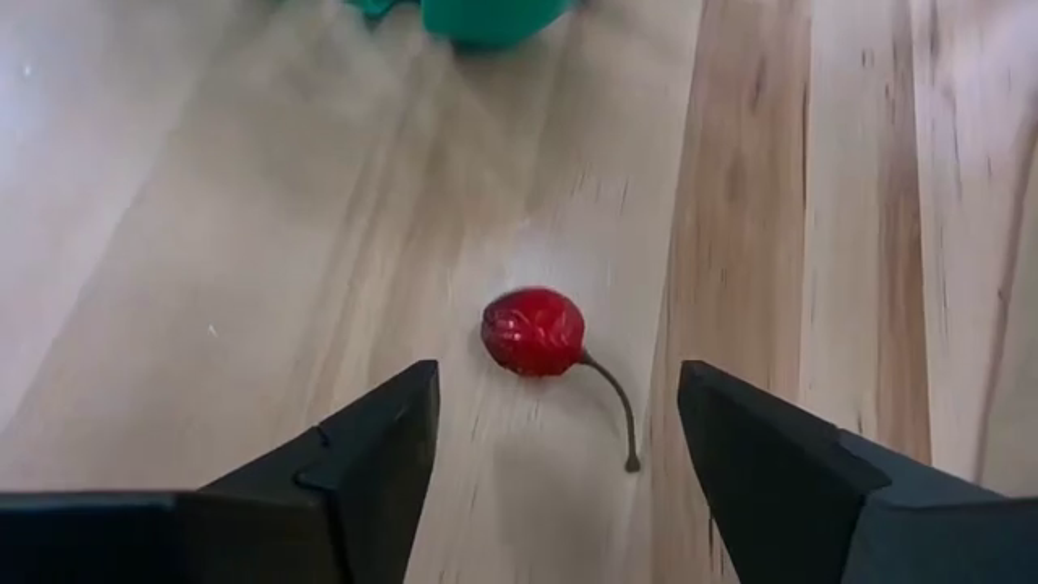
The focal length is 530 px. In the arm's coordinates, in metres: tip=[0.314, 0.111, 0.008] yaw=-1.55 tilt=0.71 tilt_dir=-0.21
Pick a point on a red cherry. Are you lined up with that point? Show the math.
Red cherry: at (532, 330)
Spot straight below the gripper: (546, 403)
Offset right in the picture: about -0.007 m
Offset up in the picture: about 0.014 m
Picture right, in the arm's axes = (cos(yaw), sin(yaw)) = (cos(-1.55), sin(-1.55)) = (0.021, -1.000)
Picture up, in the arm's axes = (-sin(yaw), cos(yaw)) = (1.000, 0.021)
Move = offset right * picture right + offset up * picture up = -0.007 * (0.021, -1.000) + 0.014 * (1.000, 0.021) = (0.014, 0.007) m
Goal = tip + move = (0.314, 0.111) + (0.014, 0.007) = (0.328, 0.118) m
Distance to move = sqrt(0.014^2 + 0.007^2) = 0.016 m
Lined up (within 0.02 m)? 0.016 < 0.02, so yes
